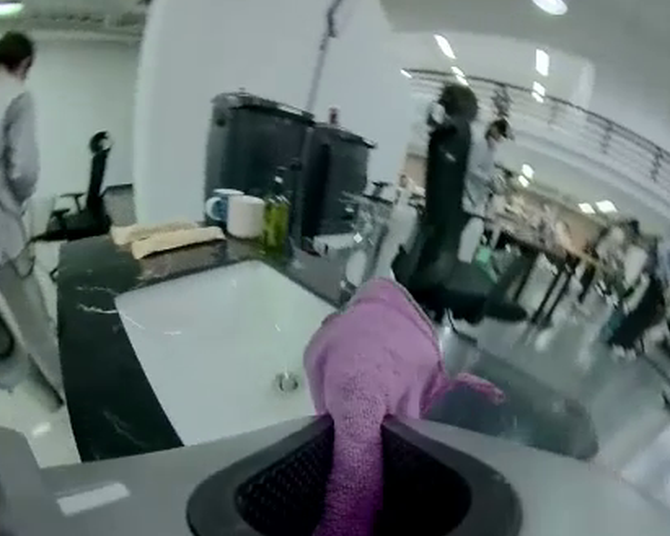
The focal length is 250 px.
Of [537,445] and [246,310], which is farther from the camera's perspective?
[246,310]

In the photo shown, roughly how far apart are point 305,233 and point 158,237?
165.8 centimetres

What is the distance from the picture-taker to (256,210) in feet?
1.973

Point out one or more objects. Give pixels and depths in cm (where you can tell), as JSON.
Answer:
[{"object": "sink", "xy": [215, 334], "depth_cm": 31.1}, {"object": "cloth", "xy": [362, 390]}]

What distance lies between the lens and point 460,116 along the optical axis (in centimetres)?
68.4

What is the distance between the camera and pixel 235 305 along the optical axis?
1.261ft

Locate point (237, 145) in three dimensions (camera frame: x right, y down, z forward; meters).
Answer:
(-0.507, -0.636, 1.204)

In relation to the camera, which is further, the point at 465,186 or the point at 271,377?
the point at 465,186

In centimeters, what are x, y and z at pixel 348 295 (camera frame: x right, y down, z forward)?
(2.5, 5.3, 47.3)

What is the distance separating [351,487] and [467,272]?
3.630 ft

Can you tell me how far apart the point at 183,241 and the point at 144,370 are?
34.2 centimetres

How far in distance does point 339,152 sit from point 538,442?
2.053m

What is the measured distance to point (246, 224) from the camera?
1.981ft

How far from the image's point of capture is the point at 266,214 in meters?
0.560

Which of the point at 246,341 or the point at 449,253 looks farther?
the point at 449,253

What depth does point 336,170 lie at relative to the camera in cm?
194.7

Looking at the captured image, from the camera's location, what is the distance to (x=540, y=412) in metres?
0.253

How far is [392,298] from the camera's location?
13.0cm
